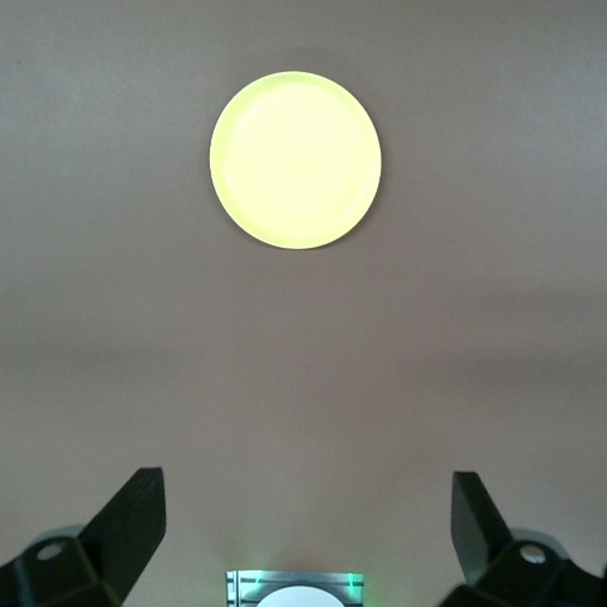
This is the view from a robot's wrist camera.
In the camera picture, the vertical way to aim at the yellow plate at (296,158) is up.
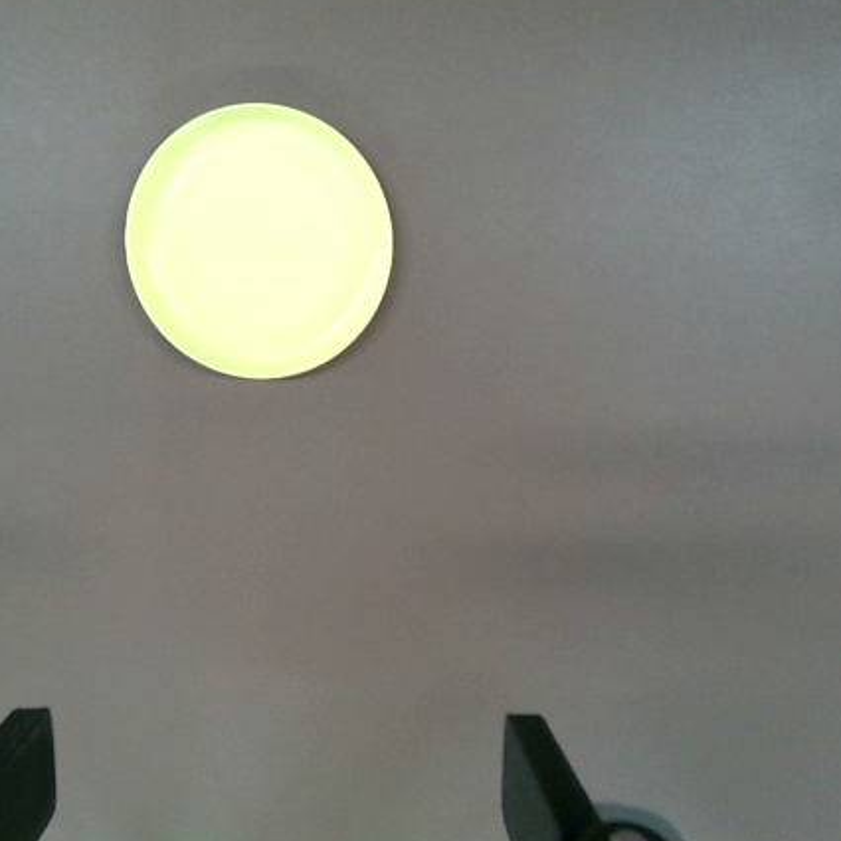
In the camera picture, the vertical way to aim at the yellow plate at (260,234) is up.
